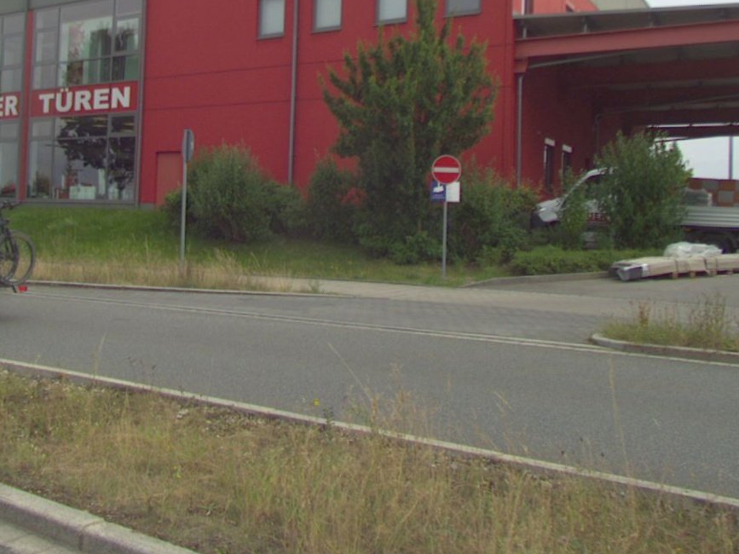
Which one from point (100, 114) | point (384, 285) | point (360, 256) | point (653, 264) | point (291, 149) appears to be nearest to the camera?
point (384, 285)

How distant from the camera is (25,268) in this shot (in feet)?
32.6

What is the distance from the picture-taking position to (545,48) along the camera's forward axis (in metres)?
24.6

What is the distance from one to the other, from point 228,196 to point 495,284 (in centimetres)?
742

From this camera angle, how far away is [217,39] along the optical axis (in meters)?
28.9

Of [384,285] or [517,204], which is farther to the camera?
[517,204]

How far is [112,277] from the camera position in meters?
15.3

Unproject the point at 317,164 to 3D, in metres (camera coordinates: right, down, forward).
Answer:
(-1.38, -2.82, 22.17)

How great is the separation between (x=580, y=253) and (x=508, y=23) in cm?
786

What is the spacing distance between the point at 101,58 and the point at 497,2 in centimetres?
1672

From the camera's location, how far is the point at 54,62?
107 feet

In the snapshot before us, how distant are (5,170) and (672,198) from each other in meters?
26.5

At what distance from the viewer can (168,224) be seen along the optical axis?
25946mm

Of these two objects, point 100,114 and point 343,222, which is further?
point 100,114

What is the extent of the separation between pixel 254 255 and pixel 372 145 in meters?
4.27

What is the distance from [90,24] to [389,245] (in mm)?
19145

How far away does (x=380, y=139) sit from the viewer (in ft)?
63.0

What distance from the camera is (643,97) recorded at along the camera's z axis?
3301 centimetres

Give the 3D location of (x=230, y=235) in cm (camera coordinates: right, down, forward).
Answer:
(-369, -105, 2239)

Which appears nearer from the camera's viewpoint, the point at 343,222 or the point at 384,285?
the point at 384,285

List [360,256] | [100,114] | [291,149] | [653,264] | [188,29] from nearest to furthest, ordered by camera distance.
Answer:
[653,264] < [360,256] < [291,149] < [188,29] < [100,114]

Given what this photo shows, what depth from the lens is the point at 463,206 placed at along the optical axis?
68.1 ft

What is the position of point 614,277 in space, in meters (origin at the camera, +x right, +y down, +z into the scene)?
(4.98, -0.05, 19.10)
